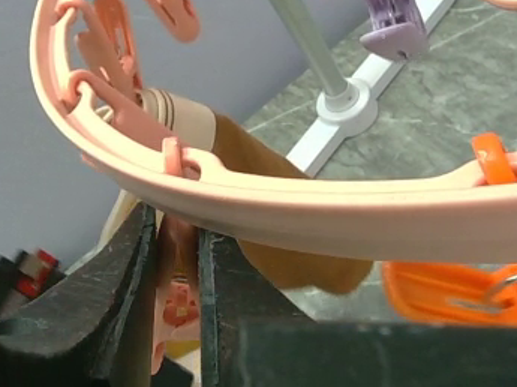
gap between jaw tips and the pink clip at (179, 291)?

About 1.9 cm

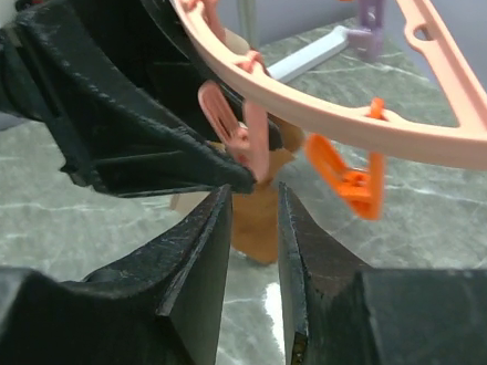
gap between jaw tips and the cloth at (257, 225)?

About 34.7 cm

